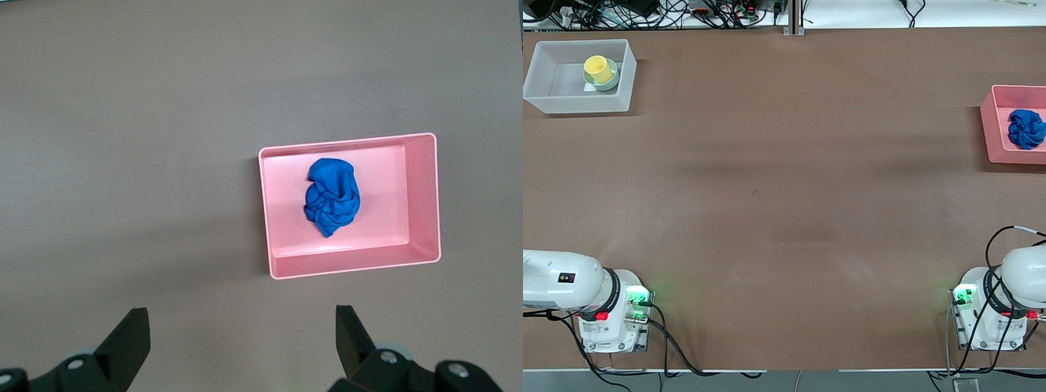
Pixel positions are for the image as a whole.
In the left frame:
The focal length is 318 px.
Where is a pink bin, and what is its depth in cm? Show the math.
Location: (382, 200)
Opposite edges: (264, 213), (437, 198)
Size in pixels = √((437 - 264)² + (213 - 198)²) = 174 px
Physical size ≈ 33.1 cm
Depth = focal length · physical size / size in pixels = 318 · 33.1 / 174 = 60.5 cm
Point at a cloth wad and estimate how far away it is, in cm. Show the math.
Location: (331, 196)
Opposite edges: (328, 237), (337, 159)
Size in pixels = √((337 - 328)² + (237 - 159)²) = 79 px
Physical size ≈ 15.9 cm
Depth = focal length · physical size / size in pixels = 318 · 15.9 / 79 = 64.0 cm
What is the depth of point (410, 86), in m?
0.64
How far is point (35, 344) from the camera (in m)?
0.68
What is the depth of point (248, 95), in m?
0.64
